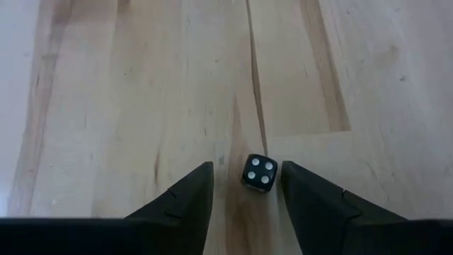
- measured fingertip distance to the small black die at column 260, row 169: 9 millimetres
